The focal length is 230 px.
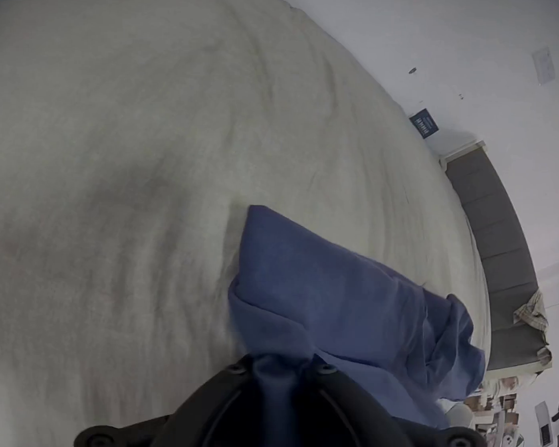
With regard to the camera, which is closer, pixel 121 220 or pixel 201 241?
pixel 121 220

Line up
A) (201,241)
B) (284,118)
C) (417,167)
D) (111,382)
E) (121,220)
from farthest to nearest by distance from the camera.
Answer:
(417,167), (284,118), (201,241), (121,220), (111,382)

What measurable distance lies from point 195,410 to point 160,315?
0.04m

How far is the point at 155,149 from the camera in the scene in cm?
10.4

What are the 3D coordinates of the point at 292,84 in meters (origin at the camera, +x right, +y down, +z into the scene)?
(0.014, -0.154, 0.223)

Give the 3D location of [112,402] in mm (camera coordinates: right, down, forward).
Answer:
(-65, 65, 52)

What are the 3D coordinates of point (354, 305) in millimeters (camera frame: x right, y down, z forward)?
(51, 53, 140)

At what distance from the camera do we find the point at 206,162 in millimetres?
121

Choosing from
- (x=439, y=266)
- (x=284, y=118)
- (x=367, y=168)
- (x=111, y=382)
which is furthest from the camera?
(x=439, y=266)

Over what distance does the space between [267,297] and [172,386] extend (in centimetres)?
6.1

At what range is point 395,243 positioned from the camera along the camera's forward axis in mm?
246

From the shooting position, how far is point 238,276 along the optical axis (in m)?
0.11

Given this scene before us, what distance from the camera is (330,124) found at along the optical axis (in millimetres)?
240

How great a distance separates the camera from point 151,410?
0.06 metres

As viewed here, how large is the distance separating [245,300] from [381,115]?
52.6 cm

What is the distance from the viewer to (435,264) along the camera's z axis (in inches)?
13.93

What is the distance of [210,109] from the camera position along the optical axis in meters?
0.14

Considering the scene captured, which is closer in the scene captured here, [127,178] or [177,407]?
[177,407]

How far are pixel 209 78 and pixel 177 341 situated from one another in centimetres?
17.4

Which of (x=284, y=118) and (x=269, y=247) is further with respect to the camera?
(x=284, y=118)

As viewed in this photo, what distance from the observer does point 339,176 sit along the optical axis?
207mm

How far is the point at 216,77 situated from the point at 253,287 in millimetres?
159
